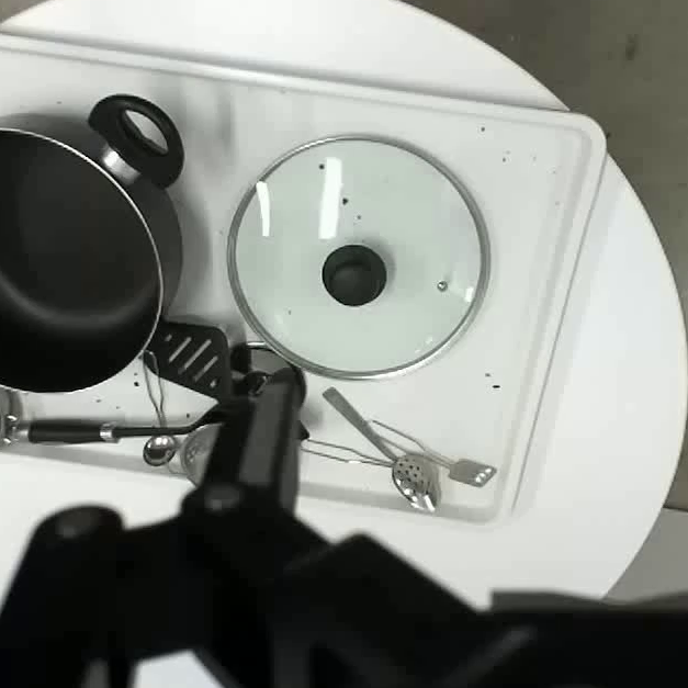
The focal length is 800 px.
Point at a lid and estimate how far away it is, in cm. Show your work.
Location: (362, 192)
Edge pixels: (229, 257), (488, 257)
Apparent size = 488 − 229 = 259 px
Actual size ≈ 24.8 cm
Depth = focal length × actual size / apparent size = 800 × 24.8 / 259 = 76.6 cm
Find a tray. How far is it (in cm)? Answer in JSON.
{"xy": [538, 225], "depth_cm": 73.4}
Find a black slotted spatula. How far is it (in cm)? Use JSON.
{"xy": [189, 360], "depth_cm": 81.4}
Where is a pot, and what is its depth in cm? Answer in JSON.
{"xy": [33, 259], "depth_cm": 80.9}
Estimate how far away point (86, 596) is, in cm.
9.4
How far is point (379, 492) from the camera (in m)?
0.874
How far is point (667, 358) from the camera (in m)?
0.780
